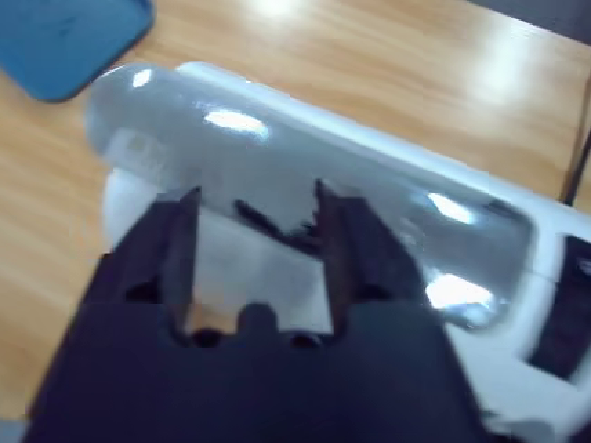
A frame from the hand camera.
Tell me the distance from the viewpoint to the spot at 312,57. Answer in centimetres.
42.8
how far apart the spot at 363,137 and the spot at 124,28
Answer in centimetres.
37.6
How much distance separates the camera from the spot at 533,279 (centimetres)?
14.4
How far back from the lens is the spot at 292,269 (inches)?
5.9
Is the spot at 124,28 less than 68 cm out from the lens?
yes
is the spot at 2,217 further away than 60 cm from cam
no
